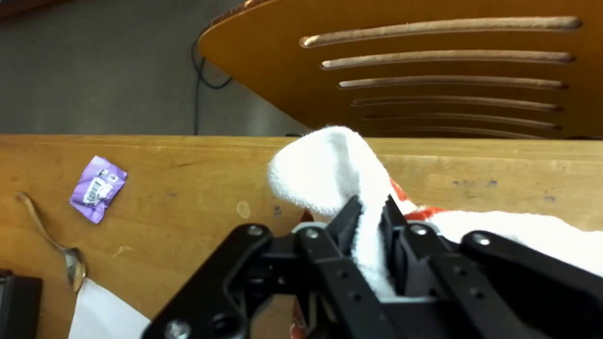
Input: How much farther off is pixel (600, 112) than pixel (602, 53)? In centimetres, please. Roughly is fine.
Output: It's 7 centimeters deeper.
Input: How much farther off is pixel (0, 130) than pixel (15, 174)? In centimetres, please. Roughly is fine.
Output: It's 164 centimeters deeper.
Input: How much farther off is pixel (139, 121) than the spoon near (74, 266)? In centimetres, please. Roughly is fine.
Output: It's 117 centimeters deeper.
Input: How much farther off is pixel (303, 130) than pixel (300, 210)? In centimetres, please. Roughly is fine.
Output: It's 93 centimeters deeper.
